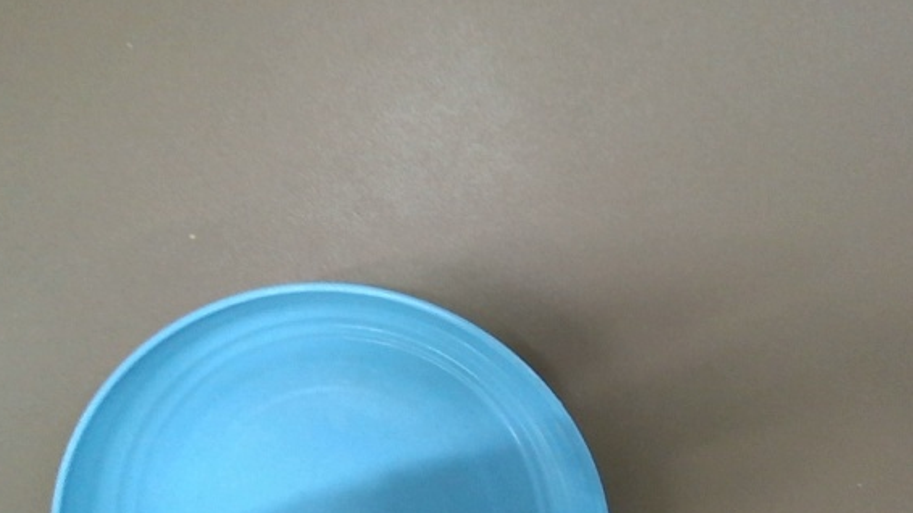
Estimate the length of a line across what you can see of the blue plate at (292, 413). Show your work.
Actual size: about 18.2 cm
Opposite edges: (60, 471), (589, 455)
Size in the image = sqrt((589 - 60)^2 + (471 - 455)^2) = 529 px
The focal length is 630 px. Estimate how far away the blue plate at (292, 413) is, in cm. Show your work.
Distance from the camera = focal length * actual size / size in the image = 630 * 18.2 / 529 = 21.7 cm
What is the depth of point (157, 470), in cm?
23.5
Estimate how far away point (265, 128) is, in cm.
22.4
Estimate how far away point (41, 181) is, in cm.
23.0
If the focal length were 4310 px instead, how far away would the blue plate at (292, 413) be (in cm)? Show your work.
Distance from the camera = focal length * actual size / size in the image = 4310 * 18.2 / 529 = 148.3 cm
